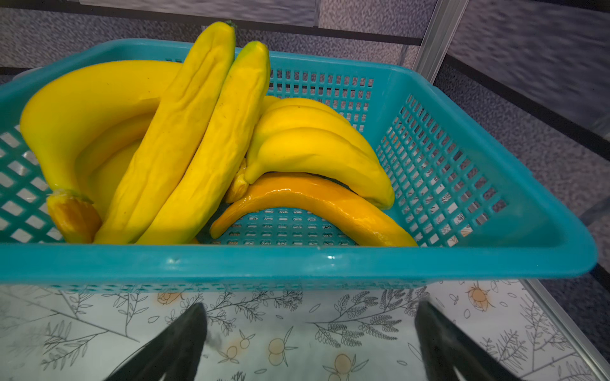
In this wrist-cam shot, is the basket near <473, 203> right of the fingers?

yes

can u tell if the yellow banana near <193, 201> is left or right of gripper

left

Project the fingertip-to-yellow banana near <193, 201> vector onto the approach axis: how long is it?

~7.8 cm

